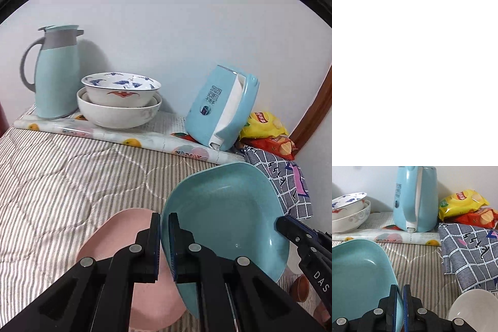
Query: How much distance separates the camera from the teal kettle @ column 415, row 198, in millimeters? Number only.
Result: 237
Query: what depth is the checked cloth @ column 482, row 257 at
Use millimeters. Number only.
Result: 269
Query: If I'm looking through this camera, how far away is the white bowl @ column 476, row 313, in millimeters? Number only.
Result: 193
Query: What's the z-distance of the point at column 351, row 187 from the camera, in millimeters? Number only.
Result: 389
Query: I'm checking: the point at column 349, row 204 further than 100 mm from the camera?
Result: yes
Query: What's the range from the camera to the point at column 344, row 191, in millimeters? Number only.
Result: 396
